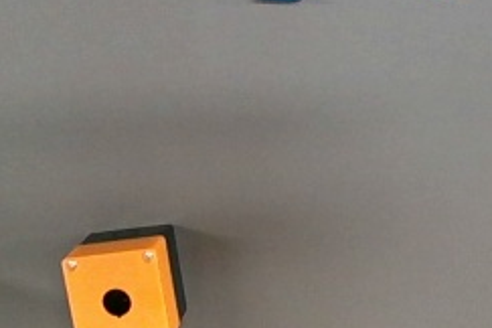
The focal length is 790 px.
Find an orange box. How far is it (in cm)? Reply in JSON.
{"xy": [124, 292], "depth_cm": 60.4}
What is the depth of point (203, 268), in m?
0.66
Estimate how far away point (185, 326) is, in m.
0.66
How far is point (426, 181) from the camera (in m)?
0.64
